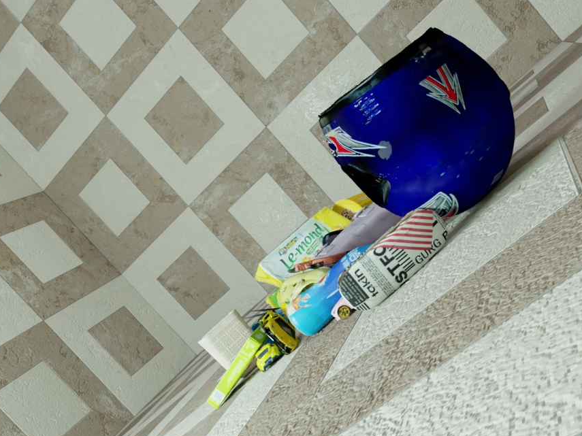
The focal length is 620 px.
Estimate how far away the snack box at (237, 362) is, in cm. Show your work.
Edges: (264, 331), (212, 406)
Real size ≈ 16.4 cm
Apparent size = √((264 − 212)² + (406 − 331)²) = 91 px
Distance = focal length × real size / apparent size = 620 × 16.4 / 91 = 111.7 cm
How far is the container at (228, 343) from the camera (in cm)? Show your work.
Edges: (210, 355), (245, 321)
Real size ≈ 9.7 cm
Apparent size = √((245 − 210)² + (355 − 321)²) = 49 px
Distance = focal length × real size / apparent size = 620 × 9.7 / 49 = 122.7 cm
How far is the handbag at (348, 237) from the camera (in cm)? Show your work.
Edges: (299, 271), (379, 205)
Real size ≈ 19.8 cm
Apparent size = √((379 − 299)² + (271 − 205)²) = 104 px
Distance = focal length × real size / apparent size = 620 × 19.8 / 104 = 118.0 cm
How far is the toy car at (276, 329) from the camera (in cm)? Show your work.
Edges: (263, 314), (296, 347)
Real size ≈ 8.1 cm
Apparent size = √((296 − 263)² + (347 − 314)²) = 47 px
Distance = focal length × real size / apparent size = 620 × 8.1 / 47 = 106.9 cm
